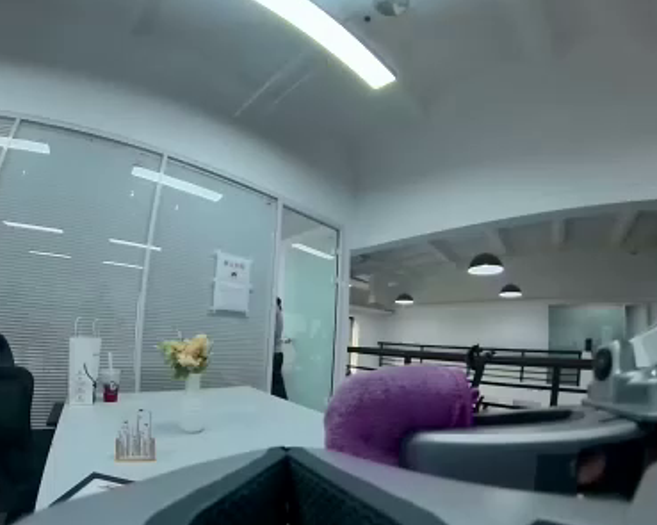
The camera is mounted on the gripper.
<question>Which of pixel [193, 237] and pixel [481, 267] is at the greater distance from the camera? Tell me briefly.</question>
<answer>Checking pixel [193, 237] against pixel [481, 267], the farther from the camera turns out to be pixel [481, 267].</answer>
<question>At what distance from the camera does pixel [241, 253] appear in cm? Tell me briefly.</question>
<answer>Measured from the camera, pixel [241, 253] is 218 cm away.</answer>
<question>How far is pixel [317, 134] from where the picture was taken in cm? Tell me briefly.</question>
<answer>The range from the camera to pixel [317, 134] is 329 cm.</answer>
